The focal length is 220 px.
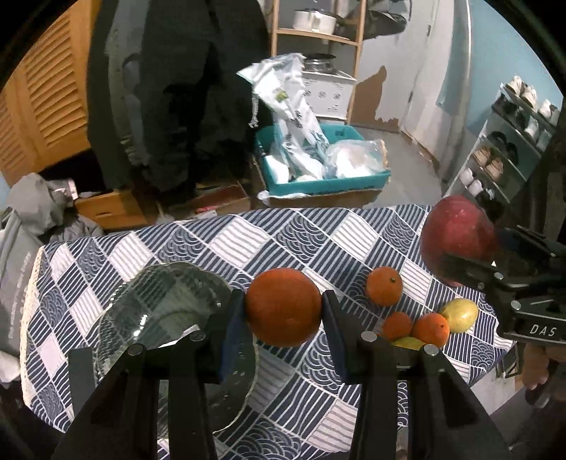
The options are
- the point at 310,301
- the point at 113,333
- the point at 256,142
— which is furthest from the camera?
the point at 256,142

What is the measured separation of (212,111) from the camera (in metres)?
0.475

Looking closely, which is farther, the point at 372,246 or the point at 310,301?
the point at 372,246

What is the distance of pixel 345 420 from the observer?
196mm

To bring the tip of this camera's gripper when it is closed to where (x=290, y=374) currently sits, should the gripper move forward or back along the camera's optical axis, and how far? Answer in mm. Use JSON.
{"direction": "forward", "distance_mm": 95}

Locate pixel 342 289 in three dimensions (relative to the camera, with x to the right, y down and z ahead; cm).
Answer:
(9.7, 8.1, 32.7)

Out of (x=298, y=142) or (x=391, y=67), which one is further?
(x=391, y=67)

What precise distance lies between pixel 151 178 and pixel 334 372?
56.5 cm

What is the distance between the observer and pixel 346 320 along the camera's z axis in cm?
8.8

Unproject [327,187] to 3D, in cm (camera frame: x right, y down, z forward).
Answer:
(11.3, -12.5, 51.7)

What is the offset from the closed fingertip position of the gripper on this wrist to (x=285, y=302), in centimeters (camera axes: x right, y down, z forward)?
(0.2, -0.3, -2.6)

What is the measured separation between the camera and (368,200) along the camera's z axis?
2.009ft

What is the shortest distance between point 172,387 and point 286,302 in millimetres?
68

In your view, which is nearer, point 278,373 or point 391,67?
point 278,373

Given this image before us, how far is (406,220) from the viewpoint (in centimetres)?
40.9

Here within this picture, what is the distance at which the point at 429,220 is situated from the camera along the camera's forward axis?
0.133 m

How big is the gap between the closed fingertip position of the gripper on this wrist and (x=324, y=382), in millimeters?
191

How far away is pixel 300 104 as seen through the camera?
1.743 ft

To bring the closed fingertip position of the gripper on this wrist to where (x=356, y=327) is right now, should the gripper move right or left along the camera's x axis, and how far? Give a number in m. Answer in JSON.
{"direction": "right", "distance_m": 0.032}

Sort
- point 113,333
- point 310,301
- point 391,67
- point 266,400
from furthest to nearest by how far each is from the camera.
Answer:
point 391,67 > point 113,333 > point 266,400 > point 310,301

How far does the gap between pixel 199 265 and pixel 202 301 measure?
0.058 metres

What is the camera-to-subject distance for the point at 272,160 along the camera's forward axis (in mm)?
567

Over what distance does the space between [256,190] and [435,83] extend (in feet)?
5.619

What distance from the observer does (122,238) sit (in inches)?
12.72

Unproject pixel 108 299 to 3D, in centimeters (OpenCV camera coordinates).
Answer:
(-30.1, 10.5, 27.7)

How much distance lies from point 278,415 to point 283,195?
43.5 cm

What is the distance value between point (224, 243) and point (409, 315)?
337mm
